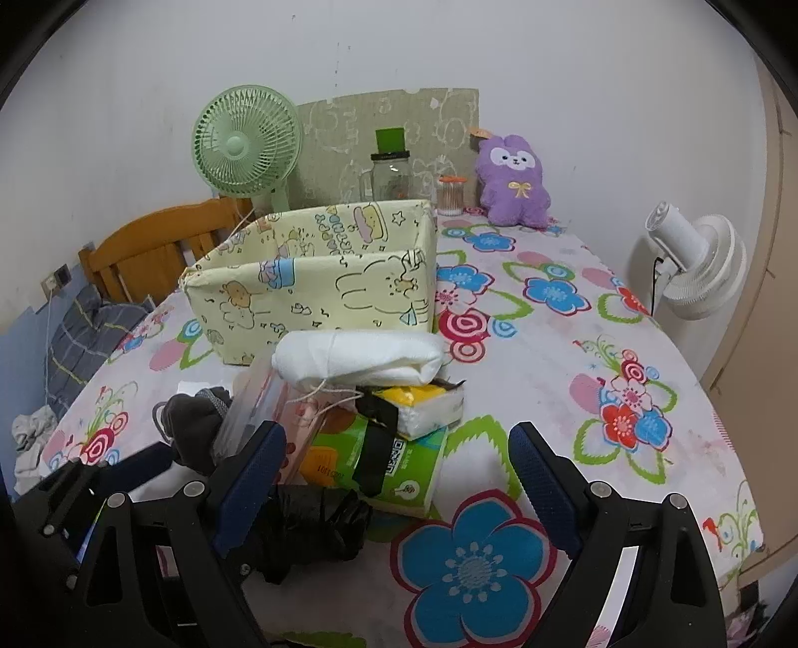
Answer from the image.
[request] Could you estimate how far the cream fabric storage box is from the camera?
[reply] 0.185 m
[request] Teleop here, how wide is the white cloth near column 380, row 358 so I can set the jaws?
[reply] 0.027 m
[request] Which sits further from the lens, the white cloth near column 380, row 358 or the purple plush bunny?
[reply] the purple plush bunny
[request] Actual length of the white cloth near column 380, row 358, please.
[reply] 0.087 m
